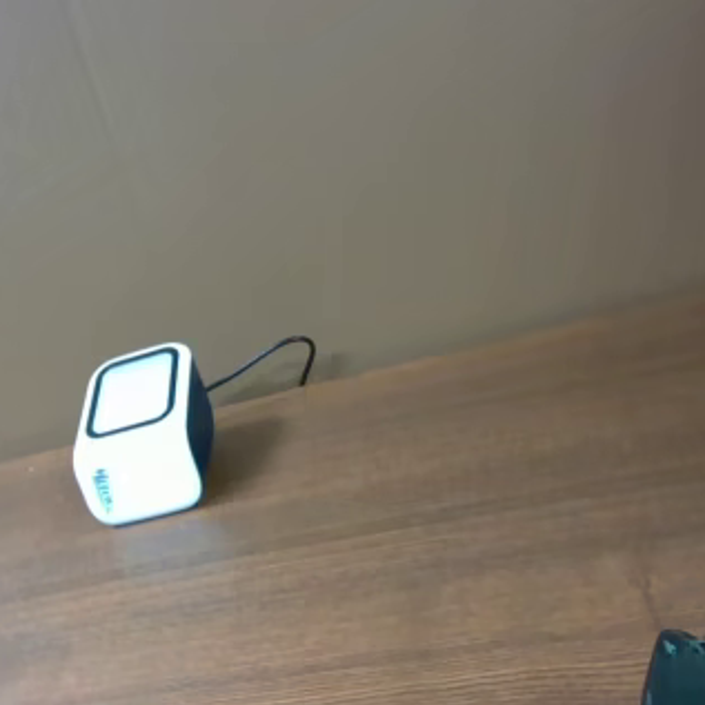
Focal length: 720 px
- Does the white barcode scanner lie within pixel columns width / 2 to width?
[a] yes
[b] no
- [b] no
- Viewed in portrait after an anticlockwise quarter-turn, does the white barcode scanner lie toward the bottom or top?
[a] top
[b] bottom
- [b] bottom
